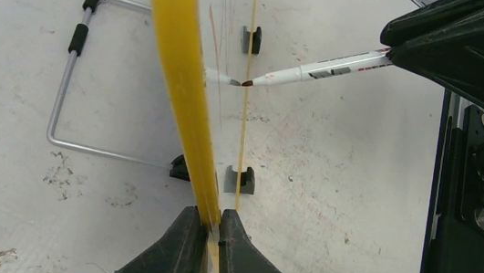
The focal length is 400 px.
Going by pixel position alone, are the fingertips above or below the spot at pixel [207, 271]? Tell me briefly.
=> The fingertips appear above the spot at pixel [207, 271] in the image.
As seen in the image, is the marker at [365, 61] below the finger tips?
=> No.
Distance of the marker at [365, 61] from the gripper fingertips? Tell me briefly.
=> Distance from the claw tips to the marker at [365, 61] is estimated at 14.1 cm.
